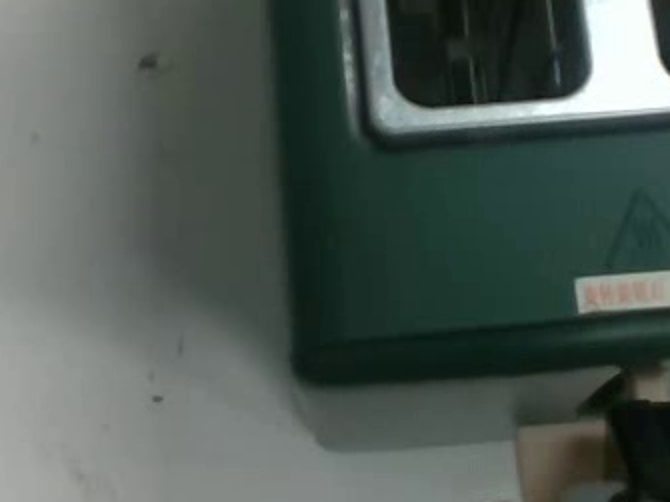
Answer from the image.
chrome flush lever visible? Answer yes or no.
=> no
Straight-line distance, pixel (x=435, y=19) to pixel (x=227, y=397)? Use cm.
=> 12.2
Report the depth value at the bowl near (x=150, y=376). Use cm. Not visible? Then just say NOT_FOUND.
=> NOT_FOUND
